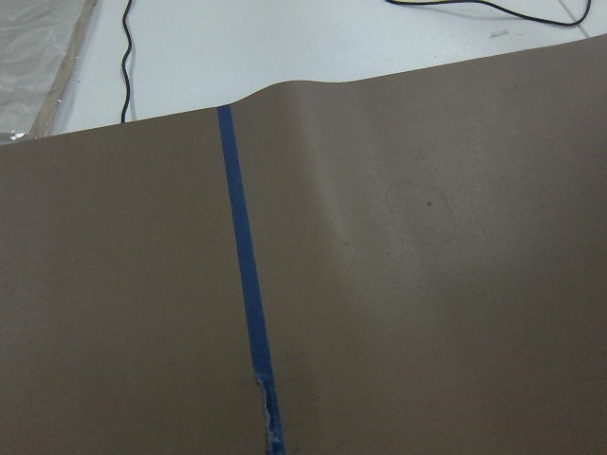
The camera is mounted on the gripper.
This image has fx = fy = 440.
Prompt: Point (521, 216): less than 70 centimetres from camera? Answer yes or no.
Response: Yes.

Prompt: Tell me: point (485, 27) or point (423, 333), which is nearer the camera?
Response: Point (423, 333).

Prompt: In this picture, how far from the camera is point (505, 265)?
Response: Around 26.3 centimetres.

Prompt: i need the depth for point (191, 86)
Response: Around 49.0 centimetres.

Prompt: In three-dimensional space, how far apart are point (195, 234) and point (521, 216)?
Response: Around 20.7 centimetres.

